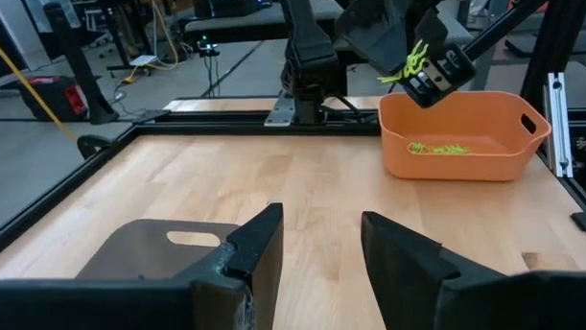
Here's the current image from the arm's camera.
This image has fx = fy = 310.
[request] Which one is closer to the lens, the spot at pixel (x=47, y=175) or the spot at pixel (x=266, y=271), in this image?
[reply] the spot at pixel (x=266, y=271)
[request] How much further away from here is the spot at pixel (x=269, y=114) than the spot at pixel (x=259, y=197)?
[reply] 0.177 meters
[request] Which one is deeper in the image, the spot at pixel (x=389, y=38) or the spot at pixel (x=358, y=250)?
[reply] the spot at pixel (x=358, y=250)
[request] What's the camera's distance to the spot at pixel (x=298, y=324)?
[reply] 0.287 meters
